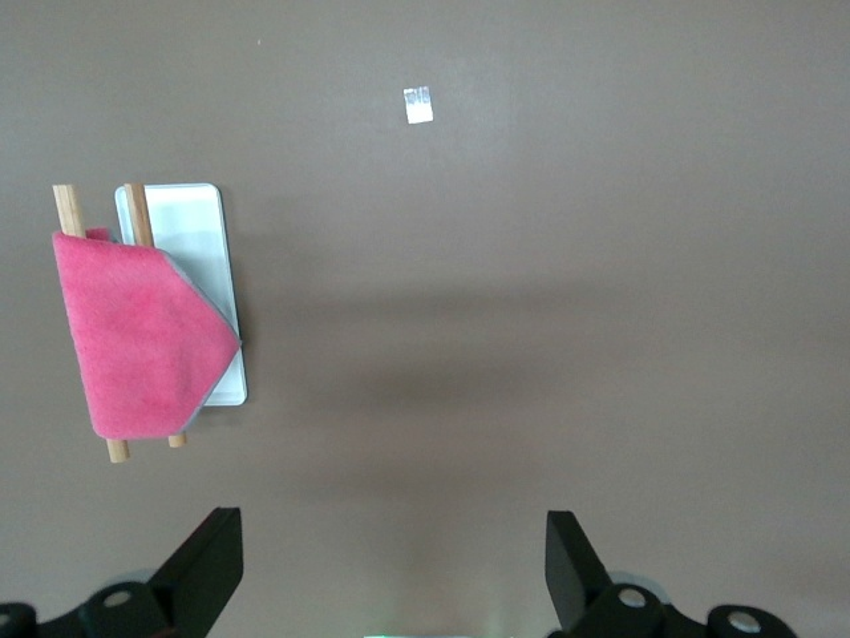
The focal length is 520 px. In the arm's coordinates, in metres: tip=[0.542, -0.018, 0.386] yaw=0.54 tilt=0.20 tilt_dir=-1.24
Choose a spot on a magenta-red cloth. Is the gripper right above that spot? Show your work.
Magenta-red cloth: at (154, 346)
Going straight down, the gripper lands at: (434, 278)
Offset right in the image: about -0.243 m
Offset up in the image: about -0.035 m
Image right, in the arm's axes = (cos(yaw), sin(yaw)) = (cos(0.54), sin(0.54)) = (0.858, 0.514)
Image up, in the arm's axes = (-sin(yaw), cos(yaw)) = (-0.514, 0.858)
Move = offset right * image right + offset up * image up = -0.243 * (0.858, 0.514) + (-0.035) * (-0.514, 0.858) = (-0.191, -0.155) m
Goal = tip + move = (0.542, -0.018) + (-0.191, -0.155) = (0.351, -0.173) m
Length of the move = sqrt((-0.191)^2 + (-0.155)^2) = 0.246 m
Lined up (within 0.02 m)? 0.246 >= 0.02, so no
